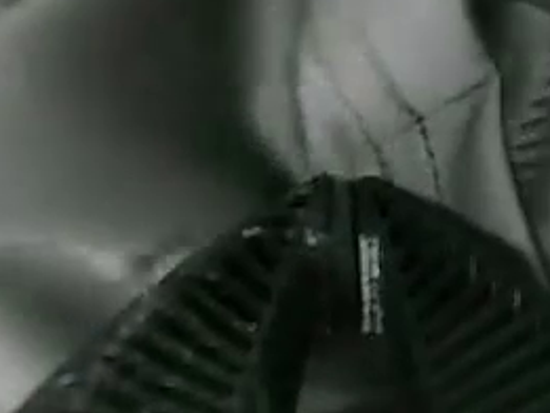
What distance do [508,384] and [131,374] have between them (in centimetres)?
3.6

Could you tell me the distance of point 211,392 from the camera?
0.313 feet

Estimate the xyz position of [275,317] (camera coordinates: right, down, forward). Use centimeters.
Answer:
(0.0, 1.2, 10.6)

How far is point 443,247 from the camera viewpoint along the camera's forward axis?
0.115 m

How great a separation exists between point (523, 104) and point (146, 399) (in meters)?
0.068

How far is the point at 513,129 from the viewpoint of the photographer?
0.440 ft

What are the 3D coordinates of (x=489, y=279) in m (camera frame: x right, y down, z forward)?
(0.024, 0.008, 0.108)

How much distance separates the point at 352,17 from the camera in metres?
0.131

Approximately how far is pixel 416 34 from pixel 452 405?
0.055 meters

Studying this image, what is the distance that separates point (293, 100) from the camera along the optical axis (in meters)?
0.140

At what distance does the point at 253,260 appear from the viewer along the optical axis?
0.375 ft

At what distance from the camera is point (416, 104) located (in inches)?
5.21

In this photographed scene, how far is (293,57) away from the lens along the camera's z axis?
13.7cm

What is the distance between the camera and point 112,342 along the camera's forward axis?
102 mm

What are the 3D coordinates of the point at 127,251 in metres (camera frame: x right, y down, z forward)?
(-0.022, 0.006, 0.151)

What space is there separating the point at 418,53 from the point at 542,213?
0.098ft
